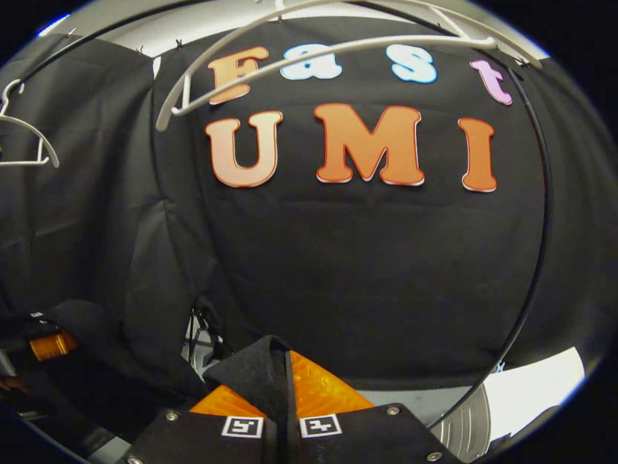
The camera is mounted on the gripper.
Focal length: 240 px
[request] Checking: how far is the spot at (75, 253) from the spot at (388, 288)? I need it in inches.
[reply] About 52.6 in
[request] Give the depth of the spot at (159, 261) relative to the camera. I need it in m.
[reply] About 0.877 m
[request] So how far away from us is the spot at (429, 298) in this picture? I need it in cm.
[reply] About 81.4 cm
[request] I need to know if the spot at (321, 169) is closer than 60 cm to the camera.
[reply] No
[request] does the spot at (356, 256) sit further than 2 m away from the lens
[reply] No
